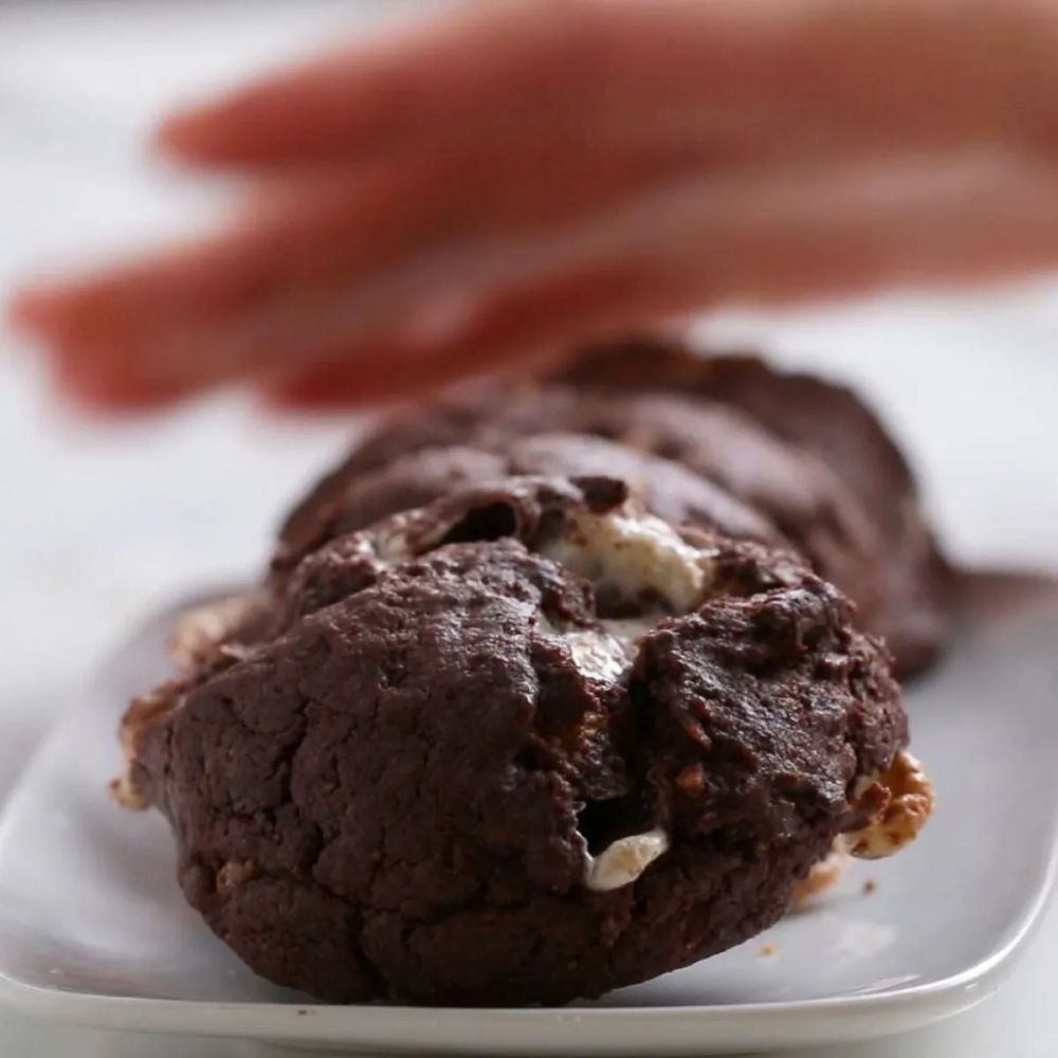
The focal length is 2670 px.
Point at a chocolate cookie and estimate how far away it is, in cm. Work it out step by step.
Pixel: (521, 749)
Edge pixels: (127, 800), (895, 698)
Size in pixels = √((895 - 127)² + (800 - 698)²) = 775 px
Physical size ≈ 8.8 cm
Depth = focal length × physical size / size in pixels = 2670 × 8.8 / 775 = 30.3 cm
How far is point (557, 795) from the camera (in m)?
0.294
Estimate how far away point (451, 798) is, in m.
0.295
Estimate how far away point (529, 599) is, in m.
0.313
